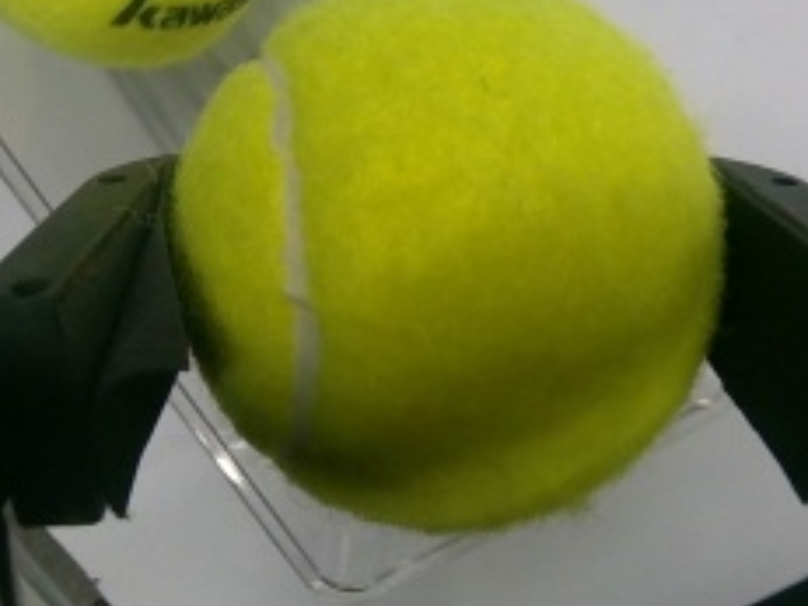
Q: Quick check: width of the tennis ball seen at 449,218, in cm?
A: 6.5
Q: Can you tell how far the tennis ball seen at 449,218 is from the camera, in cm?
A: 7.5
